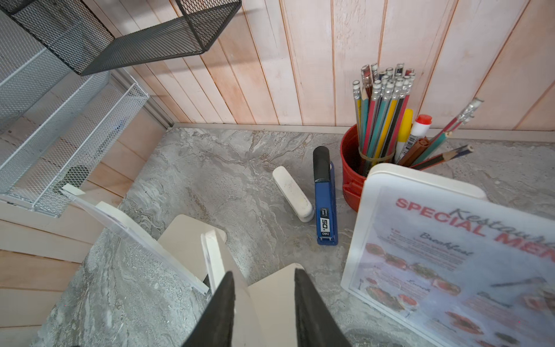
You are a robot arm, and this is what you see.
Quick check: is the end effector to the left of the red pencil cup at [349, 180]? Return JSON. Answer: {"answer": true}
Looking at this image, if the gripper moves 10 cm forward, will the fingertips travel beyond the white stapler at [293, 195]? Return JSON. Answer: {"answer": false}
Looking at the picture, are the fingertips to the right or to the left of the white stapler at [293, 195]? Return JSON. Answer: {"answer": "left"}
